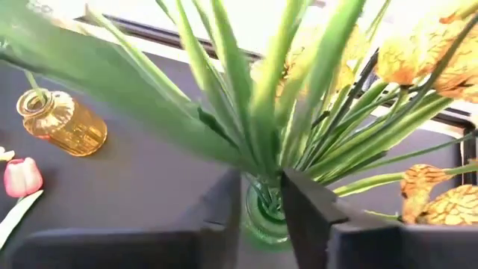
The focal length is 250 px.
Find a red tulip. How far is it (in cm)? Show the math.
Position in the image: (22, 176)
Edges: (20, 159), (25, 195)
Apparent span = sqrt((25 - 20)^2 + (195 - 159)^2) = 36 px
Real span: about 4.6 cm
Distance from the camera = focal length * real span / apparent span = 250 * 4.6 / 36 = 31.9 cm
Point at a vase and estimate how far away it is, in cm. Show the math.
Position in the image: (60, 122)
Edges: (50, 142), (72, 98)
Apparent span = sqrt((72 - 50)^2 + (142 - 98)^2) = 49 px
Real span: about 5.9 cm
Distance from the camera = focal length * real span / apparent span = 250 * 5.9 / 49 = 30.1 cm
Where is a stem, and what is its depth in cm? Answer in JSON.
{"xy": [40, 94], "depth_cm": 26.2}
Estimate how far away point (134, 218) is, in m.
0.309
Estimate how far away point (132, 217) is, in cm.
30.9
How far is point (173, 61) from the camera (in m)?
0.405
